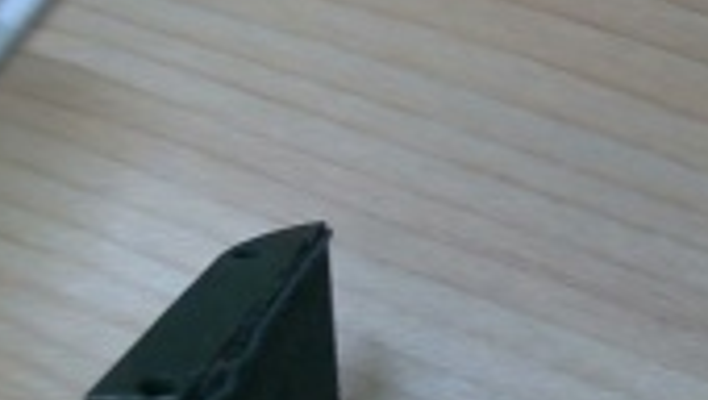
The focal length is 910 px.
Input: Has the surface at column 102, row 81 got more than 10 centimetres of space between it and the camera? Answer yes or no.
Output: Yes
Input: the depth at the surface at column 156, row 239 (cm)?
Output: 12.9
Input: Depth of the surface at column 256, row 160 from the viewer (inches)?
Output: 5.2
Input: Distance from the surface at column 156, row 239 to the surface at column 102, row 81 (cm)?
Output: 2.9
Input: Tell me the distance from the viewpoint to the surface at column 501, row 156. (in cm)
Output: 12.5
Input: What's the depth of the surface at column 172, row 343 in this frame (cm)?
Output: 7.3
